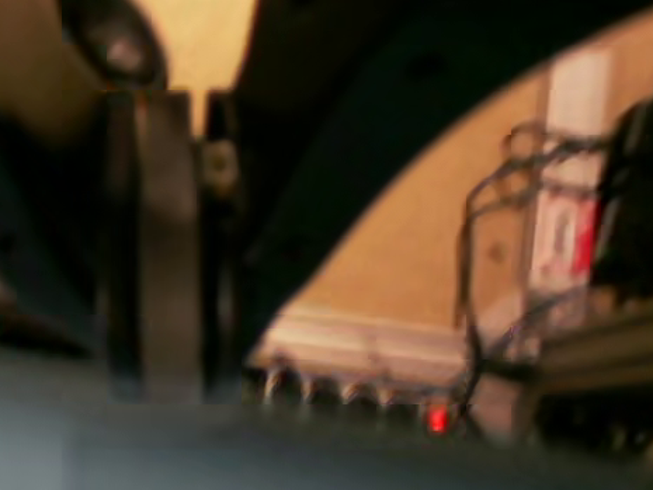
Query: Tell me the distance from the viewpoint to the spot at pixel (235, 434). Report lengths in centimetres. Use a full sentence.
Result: The scene depth at the spot at pixel (235, 434) is 17.3 centimeters.
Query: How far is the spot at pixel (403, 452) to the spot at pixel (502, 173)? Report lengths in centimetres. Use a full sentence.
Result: The 3D distance between the spot at pixel (403, 452) and the spot at pixel (502, 173) comes to 81.5 centimeters.
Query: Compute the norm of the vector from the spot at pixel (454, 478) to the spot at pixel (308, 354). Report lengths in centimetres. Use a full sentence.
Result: A string stretched from the spot at pixel (454, 478) to the spot at pixel (308, 354) would measure 66.7 centimeters.
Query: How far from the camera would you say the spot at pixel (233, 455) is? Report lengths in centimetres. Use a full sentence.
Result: The z-distance from the camera to the spot at pixel (233, 455) is 17.2 centimeters.
